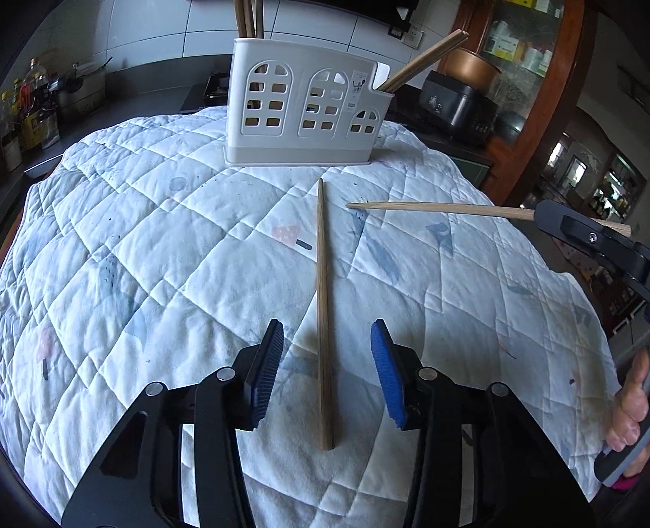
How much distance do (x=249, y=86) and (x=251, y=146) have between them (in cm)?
6.9

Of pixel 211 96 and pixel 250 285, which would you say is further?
pixel 211 96

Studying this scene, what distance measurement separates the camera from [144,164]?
0.223 m

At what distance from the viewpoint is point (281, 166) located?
26.9 cm

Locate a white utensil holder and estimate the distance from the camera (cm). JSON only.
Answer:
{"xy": [305, 109], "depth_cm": 22.7}

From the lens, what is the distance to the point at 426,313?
0.568 feet

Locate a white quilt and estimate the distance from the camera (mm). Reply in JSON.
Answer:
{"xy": [142, 264], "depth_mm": 143}

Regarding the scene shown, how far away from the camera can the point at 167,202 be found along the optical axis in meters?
0.189

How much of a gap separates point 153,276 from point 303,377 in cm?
11.7

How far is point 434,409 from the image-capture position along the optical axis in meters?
0.058

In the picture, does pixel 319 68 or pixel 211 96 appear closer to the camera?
pixel 319 68

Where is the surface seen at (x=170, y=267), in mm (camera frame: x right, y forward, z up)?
(-108, 147, -3)

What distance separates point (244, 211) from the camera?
20.1cm

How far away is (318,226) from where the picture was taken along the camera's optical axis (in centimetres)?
20.4

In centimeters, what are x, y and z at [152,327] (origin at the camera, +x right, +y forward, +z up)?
(-10.3, 11.8, -3.8)

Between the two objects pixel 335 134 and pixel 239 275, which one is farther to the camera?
pixel 335 134

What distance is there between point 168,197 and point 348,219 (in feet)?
0.561

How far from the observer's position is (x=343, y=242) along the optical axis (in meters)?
0.204

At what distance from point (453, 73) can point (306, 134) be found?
0.884m
